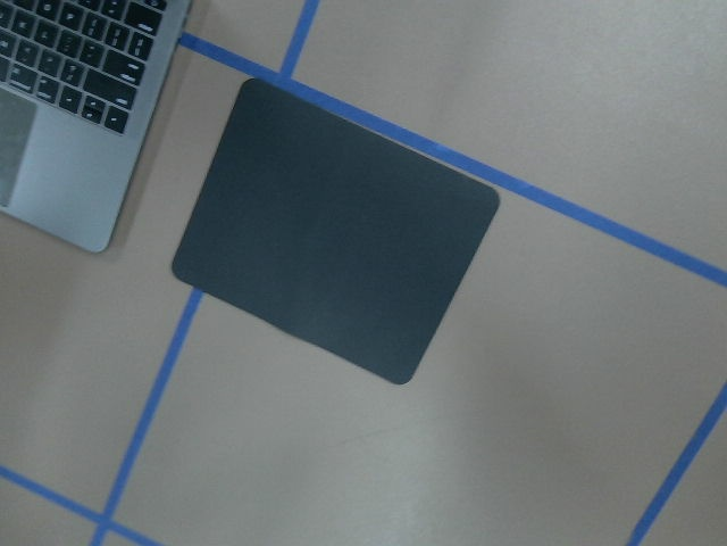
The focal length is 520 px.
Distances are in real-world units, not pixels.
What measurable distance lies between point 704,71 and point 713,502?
0.318 meters

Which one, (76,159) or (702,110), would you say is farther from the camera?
(76,159)

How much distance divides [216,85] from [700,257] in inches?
14.67

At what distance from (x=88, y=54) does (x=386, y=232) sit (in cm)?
25.8

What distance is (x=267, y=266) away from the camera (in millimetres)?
407

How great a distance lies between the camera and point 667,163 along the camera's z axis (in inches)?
14.37

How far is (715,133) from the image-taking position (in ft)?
1.177

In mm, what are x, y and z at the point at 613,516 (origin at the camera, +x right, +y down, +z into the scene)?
(196, 192, 409)

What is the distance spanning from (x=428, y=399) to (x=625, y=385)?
14.7cm

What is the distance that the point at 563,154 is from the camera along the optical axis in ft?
1.218

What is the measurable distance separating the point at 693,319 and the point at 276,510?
358 millimetres

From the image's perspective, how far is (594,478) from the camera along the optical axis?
1.331 ft

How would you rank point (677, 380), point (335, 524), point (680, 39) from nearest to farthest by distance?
point (680, 39) → point (677, 380) → point (335, 524)

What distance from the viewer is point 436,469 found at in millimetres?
418

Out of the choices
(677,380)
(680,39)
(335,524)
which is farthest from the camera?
(335,524)

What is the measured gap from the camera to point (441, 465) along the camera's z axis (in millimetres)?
417

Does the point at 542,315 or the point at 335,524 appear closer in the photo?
the point at 542,315

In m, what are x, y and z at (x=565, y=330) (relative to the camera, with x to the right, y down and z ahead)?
(0.150, 0.044, 0.390)

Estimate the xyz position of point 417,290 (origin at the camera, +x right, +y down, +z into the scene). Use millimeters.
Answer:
(41, 15, 397)

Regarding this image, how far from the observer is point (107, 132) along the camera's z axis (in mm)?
396

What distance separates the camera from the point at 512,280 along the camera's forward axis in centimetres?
38.9

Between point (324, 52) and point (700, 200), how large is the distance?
0.286m
